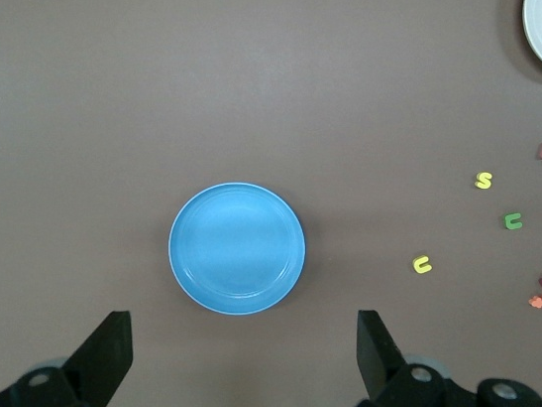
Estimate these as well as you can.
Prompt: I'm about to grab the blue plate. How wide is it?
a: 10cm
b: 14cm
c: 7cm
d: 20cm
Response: d

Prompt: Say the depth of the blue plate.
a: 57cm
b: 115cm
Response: a

